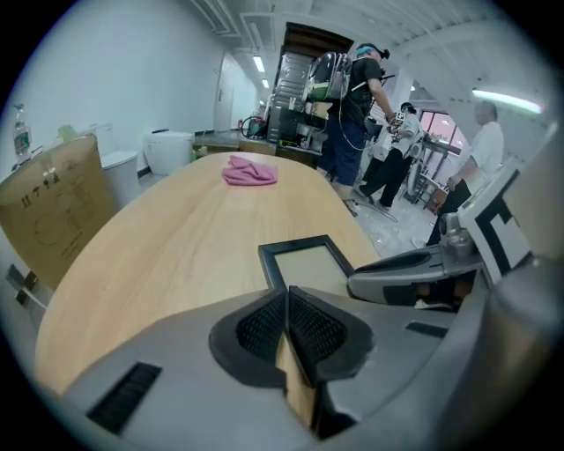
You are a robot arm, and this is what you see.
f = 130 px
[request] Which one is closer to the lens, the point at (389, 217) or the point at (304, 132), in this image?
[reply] The point at (389, 217).
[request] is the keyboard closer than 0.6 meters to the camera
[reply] I'd need a view that shows the keyboard, and this one doesn't.
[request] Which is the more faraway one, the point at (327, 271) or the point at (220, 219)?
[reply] The point at (220, 219).
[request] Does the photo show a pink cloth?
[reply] Yes.
